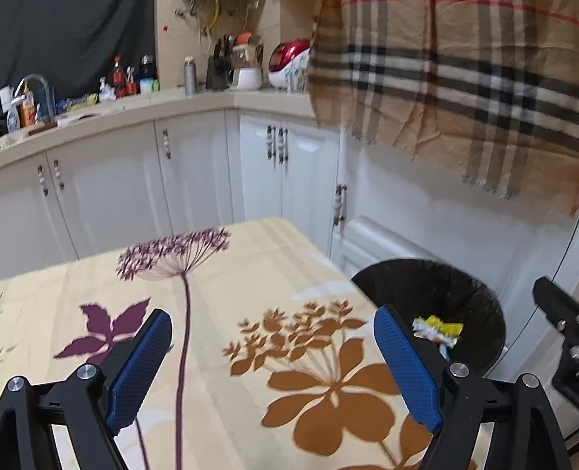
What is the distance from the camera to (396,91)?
45.8cm

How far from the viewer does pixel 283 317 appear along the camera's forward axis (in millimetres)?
279

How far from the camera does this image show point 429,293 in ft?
1.611

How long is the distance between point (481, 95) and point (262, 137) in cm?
79.5

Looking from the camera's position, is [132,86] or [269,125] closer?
[269,125]

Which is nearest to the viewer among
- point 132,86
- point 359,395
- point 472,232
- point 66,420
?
point 66,420

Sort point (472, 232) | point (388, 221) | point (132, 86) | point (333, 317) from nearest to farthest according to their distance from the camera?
1. point (333, 317)
2. point (472, 232)
3. point (388, 221)
4. point (132, 86)

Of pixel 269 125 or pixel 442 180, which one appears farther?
pixel 269 125

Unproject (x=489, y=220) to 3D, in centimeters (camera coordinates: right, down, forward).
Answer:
(37.4, -2.8, 43.5)

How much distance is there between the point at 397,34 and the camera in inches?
15.81

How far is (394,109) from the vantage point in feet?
1.557

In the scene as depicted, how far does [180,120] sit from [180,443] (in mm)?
1067

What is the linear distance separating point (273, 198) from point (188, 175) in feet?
1.221

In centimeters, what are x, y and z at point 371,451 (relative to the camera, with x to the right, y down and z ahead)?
(6.3, 15.9, 15.8)

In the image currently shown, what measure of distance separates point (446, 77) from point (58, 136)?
43.84 inches

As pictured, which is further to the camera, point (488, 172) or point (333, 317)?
point (488, 172)

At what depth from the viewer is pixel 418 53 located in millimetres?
383

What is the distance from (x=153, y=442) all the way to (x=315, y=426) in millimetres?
126

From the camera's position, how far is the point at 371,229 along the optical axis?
70.9 centimetres

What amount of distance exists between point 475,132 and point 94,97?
163.7cm

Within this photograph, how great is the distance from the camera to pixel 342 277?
1.086 feet

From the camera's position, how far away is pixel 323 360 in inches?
9.20

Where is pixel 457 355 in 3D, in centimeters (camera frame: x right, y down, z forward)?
(28.5, 20.0, 38.7)
